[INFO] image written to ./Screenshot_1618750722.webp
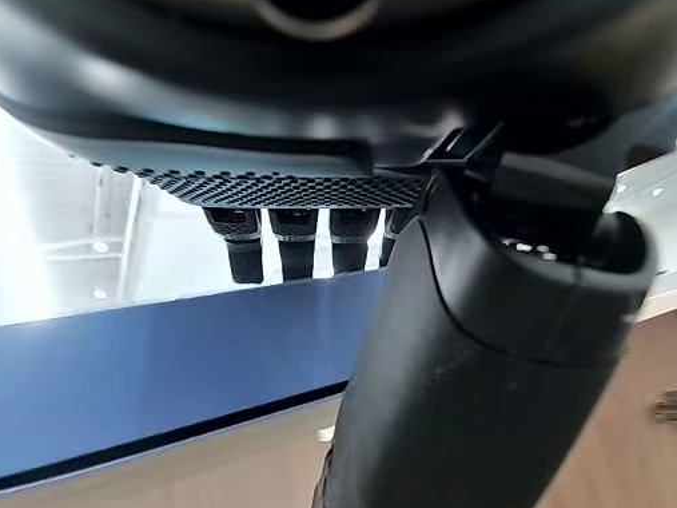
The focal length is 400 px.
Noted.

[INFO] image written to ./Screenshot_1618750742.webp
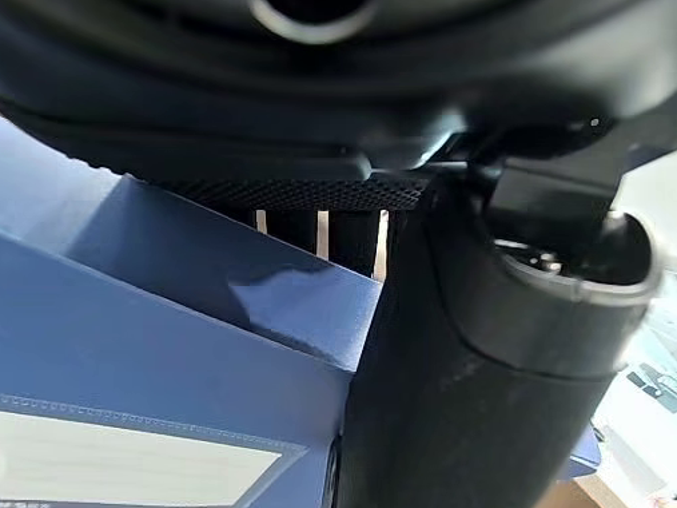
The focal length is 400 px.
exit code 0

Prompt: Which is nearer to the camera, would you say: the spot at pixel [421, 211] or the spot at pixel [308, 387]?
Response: The spot at pixel [421, 211]

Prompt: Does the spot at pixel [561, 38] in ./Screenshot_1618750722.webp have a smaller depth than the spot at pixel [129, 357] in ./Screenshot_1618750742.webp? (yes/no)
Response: Yes

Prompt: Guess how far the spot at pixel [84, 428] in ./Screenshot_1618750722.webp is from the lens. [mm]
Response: About 88 mm

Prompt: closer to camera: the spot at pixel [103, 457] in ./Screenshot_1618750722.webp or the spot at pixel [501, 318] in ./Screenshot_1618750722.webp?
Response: The spot at pixel [501, 318] in ./Screenshot_1618750722.webp

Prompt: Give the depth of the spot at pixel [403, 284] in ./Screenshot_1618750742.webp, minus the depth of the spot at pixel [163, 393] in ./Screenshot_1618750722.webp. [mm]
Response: -27 mm

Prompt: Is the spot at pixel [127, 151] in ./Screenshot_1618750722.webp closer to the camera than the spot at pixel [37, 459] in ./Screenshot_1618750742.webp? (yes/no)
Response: Yes

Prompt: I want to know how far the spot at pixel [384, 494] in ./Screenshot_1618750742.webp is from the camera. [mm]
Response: About 74 mm

